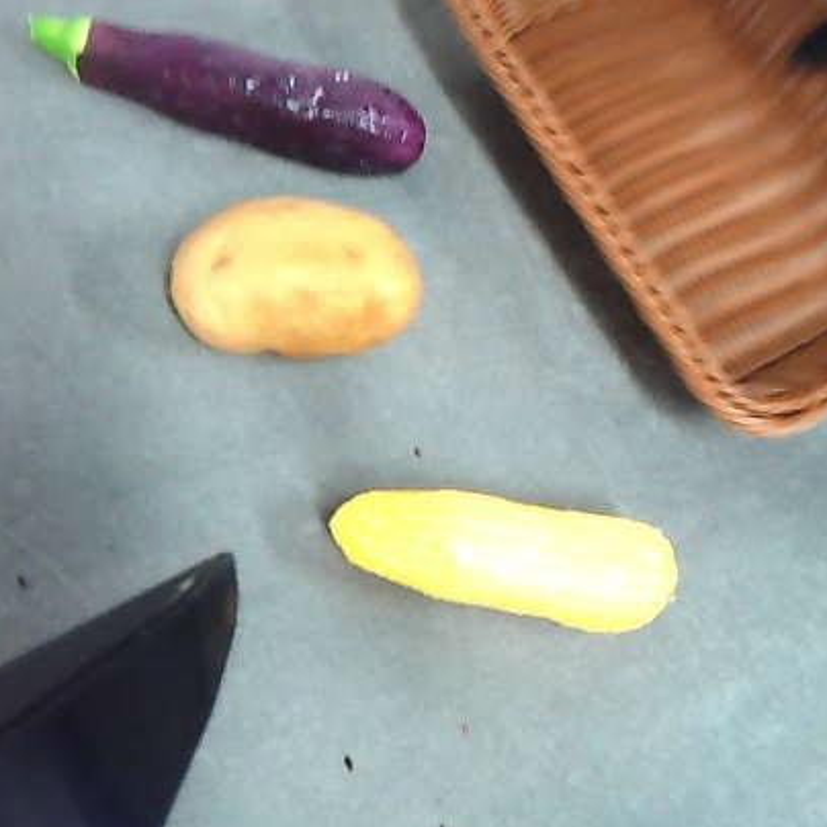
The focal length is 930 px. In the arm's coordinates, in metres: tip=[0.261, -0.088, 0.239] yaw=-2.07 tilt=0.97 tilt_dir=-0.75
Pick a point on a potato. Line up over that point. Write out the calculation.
Potato: at (299, 277)
Spot straight below the gripper: (326, 818)
Offset right in the image ≈ -0.040 m
Offset up in the image ≈ 0.174 m
Image right, in the arm's axes = (cos(yaw), sin(yaw)) = (cos(-2.07), sin(-2.07)) = (-0.479, -0.878)
Image up, in the arm's axes = (-sin(yaw), cos(yaw)) = (0.878, -0.479)
Move = offset right × image right + offset up × image up = -0.040 × (-0.479, -0.878) + 0.174 × (0.878, -0.479) = (0.172, -0.048) m
Goal = tip + move = (0.261, -0.088) + (0.172, -0.048) = (0.433, -0.136) m
Length of the move = √(0.172² + (-0.048)²) = 0.179 m
Lined up already (within 0.02 m)? 0.179 ≥ 0.02, so no
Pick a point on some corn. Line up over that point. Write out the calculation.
Corn: at (586, 572)
Spot straight below the gripper: (326, 818)
Offset right in the image ≈ 0.079 m
Offset up in the image ≈ 0.079 m
Image right, in the arm's axes = (cos(yaw), sin(yaw)) = (cos(-2.07), sin(-2.07)) = (-0.479, -0.878)
Image up, in the arm's axes = (-sin(yaw), cos(yaw)) = (0.878, -0.479)
Move = offset right × image right + offset up × image up = 0.079 × (-0.479, -0.878) + 0.079 × (0.878, -0.479) = (0.032, -0.107) m
Goal = tip + move = (0.261, -0.088) + (0.032, -0.107) = (0.293, -0.195) m
Length of the move = √(0.032² + (-0.107)²) = 0.112 m
Lined up already (within 0.02 m)? 0.112 ≥ 0.02, so no
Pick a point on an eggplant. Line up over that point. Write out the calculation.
Eggplant: at (326, 117)
Spot straight below the gripper: (326, 818)
Offset right in the image ≈ -0.041 m
Offset up in the image ≈ 0.275 m
Image right, in the arm's axes = (cos(yaw), sin(yaw)) = (cos(-2.07), sin(-2.07)) = (-0.479, -0.878)
Image up, in the arm's axes = (-sin(yaw), cos(yaw)) = (0.878, -0.479)
Move = offset right × image right + offset up × image up = -0.041 × (-0.479, -0.878) + 0.275 × (0.878, -0.479) = (0.261, -0.096) m
Goal = tip + move = (0.261, -0.088) + (0.261, -0.096) = (0.522, -0.184) m
Length of the move = √(0.261² + (-0.096)²) = 0.278 m
Lined up already (within 0.02 m)? 0.278 ≥ 0.02, so no
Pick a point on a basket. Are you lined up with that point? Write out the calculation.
Basket: at (791, 224)
Spot straight below the gripper: (326, 818)
Offset right in the image ≈ 0.215 m
Offset up in the image ≈ 0.308 m
Image right, in the arm's axes = (cos(yaw), sin(yaw)) = (cos(-2.07), sin(-2.07)) = (-0.479, -0.878)
Image up, in the arm's axes = (-sin(yaw), cos(yaw)) = (0.878, -0.479)
Move = offset right × image right + offset up × image up = 0.215 × (-0.479, -0.878) + 0.308 × (0.878, -0.479) = (0.167, -0.336) m
Goal = tip + move = (0.261, -0.088) + (0.167, -0.336) = (0.428, -0.424) m
Length of the move = √(0.167² + (-0.336)²) = 0.375 m
Lined up (within 0.02 m)? 0.375 ≥ 0.02, so no
